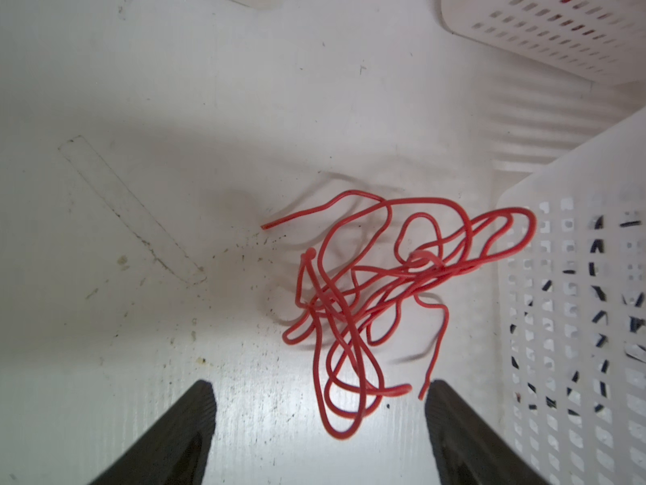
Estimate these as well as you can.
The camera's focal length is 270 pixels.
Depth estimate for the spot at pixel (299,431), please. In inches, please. 6.3
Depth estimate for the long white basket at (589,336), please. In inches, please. 5.2
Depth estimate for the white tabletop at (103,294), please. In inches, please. 5.3
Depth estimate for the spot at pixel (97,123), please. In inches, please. 5.3
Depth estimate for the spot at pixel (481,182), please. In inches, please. 8.1
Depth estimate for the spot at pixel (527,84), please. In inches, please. 8.7
